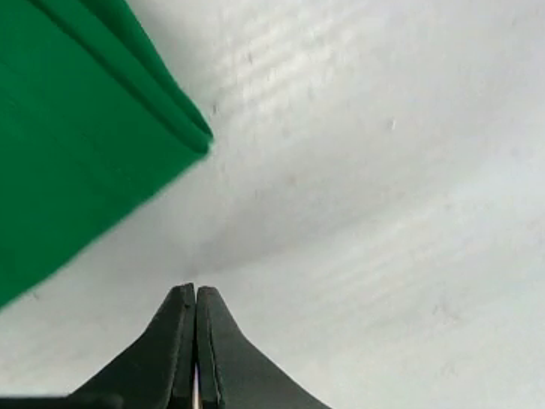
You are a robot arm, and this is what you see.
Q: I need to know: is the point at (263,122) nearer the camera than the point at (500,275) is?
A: yep
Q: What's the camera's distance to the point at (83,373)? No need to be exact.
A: From the viewpoint of this photo, the point at (83,373) is 16 cm away.
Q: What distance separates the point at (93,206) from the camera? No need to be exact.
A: In camera coordinates, the point at (93,206) has a depth of 14 cm.
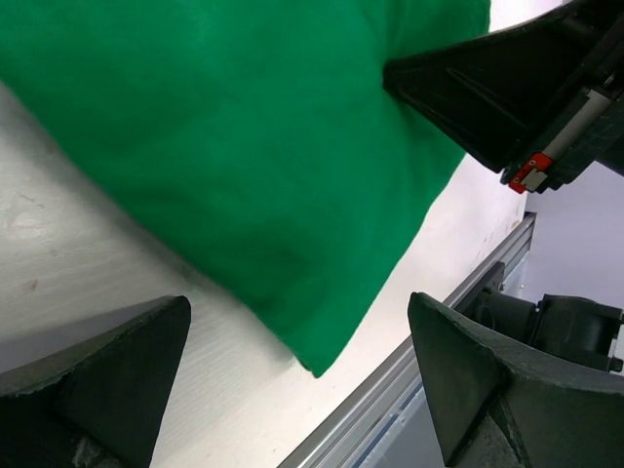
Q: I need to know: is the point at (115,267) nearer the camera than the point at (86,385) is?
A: nope
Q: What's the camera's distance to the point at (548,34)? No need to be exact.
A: From the viewpoint of this photo, the point at (548,34) is 16 cm away.
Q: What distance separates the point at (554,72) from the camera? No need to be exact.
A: In camera coordinates, the point at (554,72) has a depth of 16 cm.
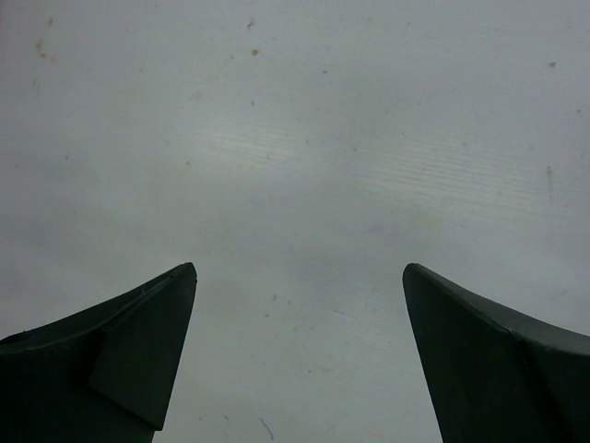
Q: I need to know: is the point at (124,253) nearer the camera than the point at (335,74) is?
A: nope
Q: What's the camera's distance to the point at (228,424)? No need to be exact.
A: From the viewpoint of this photo, the point at (228,424) is 37 cm away.
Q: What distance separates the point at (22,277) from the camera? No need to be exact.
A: In camera coordinates, the point at (22,277) has a depth of 44 cm.
